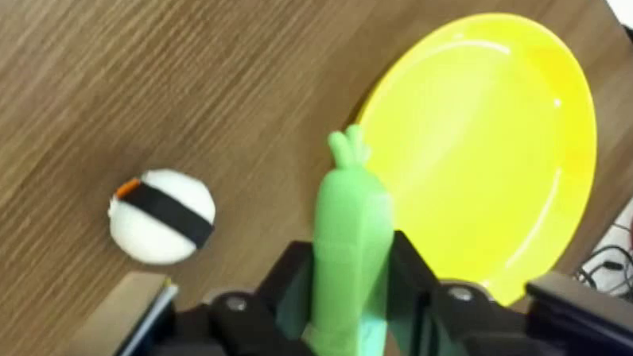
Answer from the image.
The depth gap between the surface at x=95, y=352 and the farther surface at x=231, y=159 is 8.0 inches.
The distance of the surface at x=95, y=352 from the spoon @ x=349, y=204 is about 3.1 inches.
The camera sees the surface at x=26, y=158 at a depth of 10.0 inches.
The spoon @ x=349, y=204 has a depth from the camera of 6.1 inches.
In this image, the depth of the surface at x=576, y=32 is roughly 15.7 inches.
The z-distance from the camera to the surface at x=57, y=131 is 10.2 inches.
